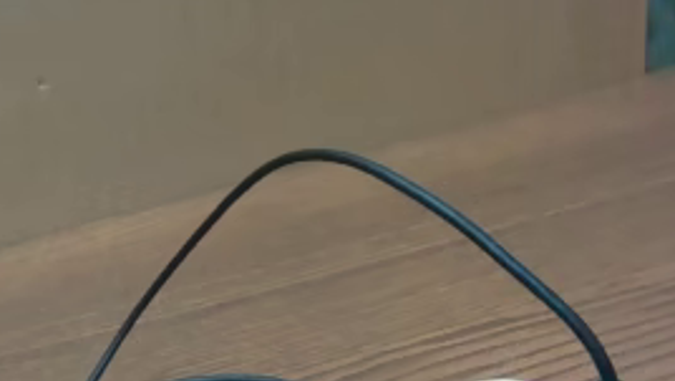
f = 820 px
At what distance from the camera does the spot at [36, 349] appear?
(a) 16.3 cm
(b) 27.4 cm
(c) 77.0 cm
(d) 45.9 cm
d
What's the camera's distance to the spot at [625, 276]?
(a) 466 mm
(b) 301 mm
a
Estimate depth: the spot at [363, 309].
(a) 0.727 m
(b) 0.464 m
b
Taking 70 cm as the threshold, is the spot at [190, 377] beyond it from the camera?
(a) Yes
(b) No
b
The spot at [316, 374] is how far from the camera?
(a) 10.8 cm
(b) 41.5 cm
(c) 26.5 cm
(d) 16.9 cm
b
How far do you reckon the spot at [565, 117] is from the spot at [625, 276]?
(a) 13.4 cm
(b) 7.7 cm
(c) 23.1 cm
c
